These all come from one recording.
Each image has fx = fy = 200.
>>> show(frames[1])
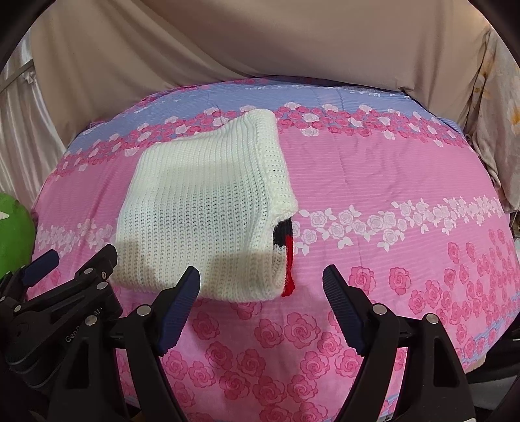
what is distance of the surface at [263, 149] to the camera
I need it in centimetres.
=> The surface at [263, 149] sits about 22.4 centimeters away.
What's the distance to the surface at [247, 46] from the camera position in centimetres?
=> Close to 38.4 centimeters.
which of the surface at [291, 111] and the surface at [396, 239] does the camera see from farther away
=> The surface at [291, 111] is the more distant one.
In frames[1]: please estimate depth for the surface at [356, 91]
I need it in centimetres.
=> It's 43.3 centimeters away.
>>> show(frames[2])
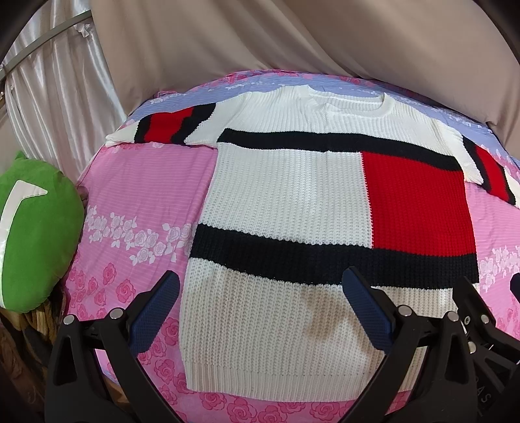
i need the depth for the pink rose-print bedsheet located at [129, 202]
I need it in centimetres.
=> Close to 31.3 centimeters.
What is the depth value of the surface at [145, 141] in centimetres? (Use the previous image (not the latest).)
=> That's 37.9 centimeters.
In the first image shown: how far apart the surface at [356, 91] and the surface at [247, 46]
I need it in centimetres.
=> Best guess: 32.1 centimeters.
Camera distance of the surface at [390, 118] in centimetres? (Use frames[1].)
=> The camera is 36.2 centimeters from the surface at [390, 118].
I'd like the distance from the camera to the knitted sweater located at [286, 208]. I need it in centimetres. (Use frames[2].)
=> Maybe 25.6 centimeters.
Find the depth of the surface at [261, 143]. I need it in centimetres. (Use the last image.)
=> About 32.0 centimeters from the camera.
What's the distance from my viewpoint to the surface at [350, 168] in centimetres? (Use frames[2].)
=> Depth: 27.5 centimeters.
